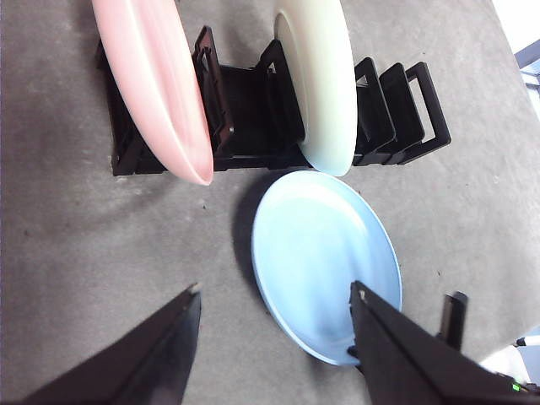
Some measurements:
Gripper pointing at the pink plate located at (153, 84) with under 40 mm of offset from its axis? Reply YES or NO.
NO
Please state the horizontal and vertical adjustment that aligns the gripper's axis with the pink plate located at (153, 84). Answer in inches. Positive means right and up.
-2.7, 2.3
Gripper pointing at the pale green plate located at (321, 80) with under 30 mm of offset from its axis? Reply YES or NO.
NO
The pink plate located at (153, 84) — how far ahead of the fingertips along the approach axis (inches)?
4.6
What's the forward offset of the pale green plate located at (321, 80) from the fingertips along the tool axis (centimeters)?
19.9
